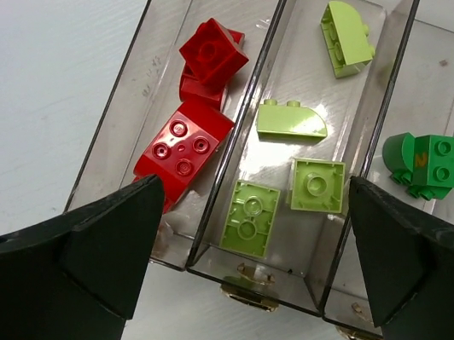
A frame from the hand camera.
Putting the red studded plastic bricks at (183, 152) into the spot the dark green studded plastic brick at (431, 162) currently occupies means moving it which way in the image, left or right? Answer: right
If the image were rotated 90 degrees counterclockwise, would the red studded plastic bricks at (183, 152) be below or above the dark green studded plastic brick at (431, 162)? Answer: below
